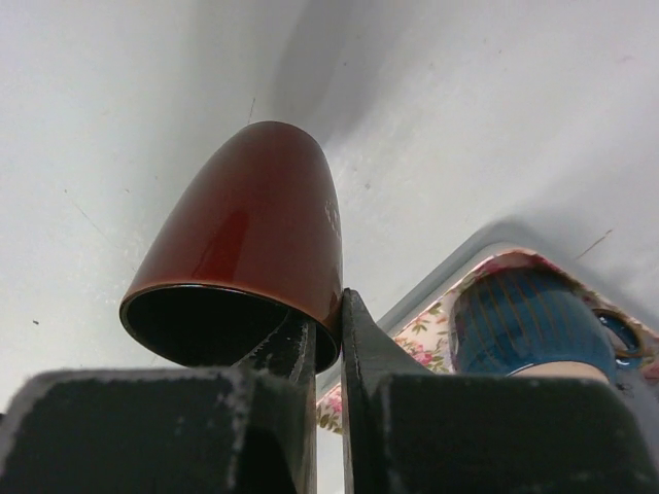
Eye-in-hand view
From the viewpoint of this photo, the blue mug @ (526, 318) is 20.7 cm away.
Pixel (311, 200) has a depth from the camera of 13.3 cm.
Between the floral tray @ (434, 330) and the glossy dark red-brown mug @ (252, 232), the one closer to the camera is the glossy dark red-brown mug.
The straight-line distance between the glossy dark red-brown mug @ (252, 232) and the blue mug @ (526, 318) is 16.0 cm.
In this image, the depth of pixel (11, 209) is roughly 21.8 cm.
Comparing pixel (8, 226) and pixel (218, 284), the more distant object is pixel (8, 226).
